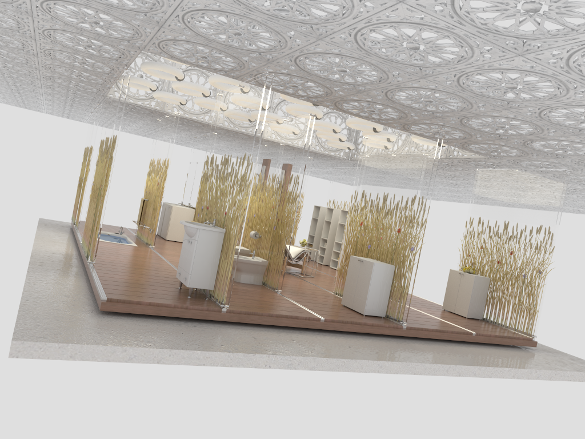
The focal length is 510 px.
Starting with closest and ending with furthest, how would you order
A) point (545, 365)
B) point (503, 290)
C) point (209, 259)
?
point (209, 259) → point (545, 365) → point (503, 290)

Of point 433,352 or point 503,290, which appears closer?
point 433,352

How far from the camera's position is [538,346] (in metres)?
8.04

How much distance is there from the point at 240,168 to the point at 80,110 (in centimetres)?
1004

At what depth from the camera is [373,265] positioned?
22.2 ft

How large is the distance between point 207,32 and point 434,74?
7.61 ft

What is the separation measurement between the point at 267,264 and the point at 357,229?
1505mm

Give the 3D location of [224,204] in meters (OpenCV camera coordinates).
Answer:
(-0.80, -0.18, 5.97)

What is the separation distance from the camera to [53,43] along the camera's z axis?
22.6 feet

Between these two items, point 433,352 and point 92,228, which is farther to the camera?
point 92,228

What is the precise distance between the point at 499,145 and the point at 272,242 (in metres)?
3.78

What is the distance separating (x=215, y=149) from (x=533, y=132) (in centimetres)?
415

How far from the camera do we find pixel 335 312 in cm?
658

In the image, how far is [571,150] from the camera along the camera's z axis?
23.5 ft

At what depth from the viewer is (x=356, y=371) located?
16.9ft

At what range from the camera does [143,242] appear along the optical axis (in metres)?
10.1

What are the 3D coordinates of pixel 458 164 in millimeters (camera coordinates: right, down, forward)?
(3426, -1126, 10458)

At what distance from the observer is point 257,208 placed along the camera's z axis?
27.4ft

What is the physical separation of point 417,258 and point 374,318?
3.24 feet

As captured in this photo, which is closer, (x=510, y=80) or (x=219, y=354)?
(x=219, y=354)

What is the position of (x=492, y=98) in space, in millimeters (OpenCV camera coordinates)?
(2153, -1303, 5464)

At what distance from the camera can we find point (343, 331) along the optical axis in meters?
6.35

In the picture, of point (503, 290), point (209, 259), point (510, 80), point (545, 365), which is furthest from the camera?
point (503, 290)
